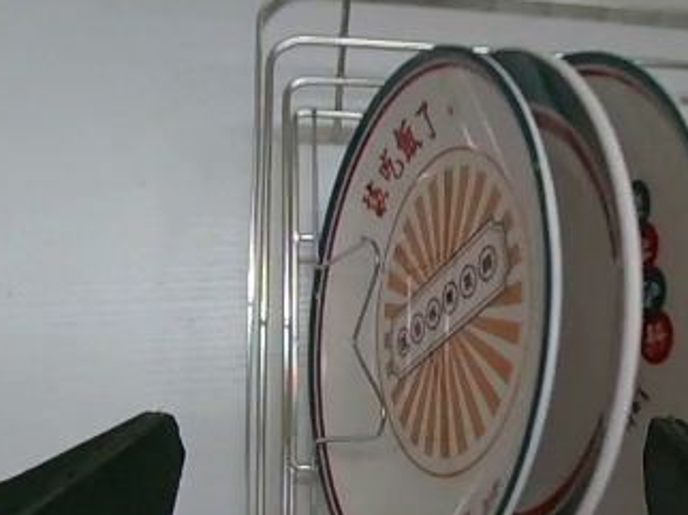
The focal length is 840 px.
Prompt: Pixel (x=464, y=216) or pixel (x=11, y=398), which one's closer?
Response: The closer one is pixel (x=464, y=216).

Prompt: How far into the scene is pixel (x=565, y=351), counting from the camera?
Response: The depth is 251 mm.

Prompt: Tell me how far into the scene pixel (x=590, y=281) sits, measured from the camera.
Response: Estimated at 246 mm.

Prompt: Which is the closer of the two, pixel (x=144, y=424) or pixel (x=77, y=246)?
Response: It looks like pixel (x=144, y=424) is nearer.

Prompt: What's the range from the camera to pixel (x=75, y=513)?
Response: 111 mm.

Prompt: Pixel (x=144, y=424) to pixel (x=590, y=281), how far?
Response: My estimate is 151 mm.

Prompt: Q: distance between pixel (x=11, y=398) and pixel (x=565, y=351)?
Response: approx 272 mm

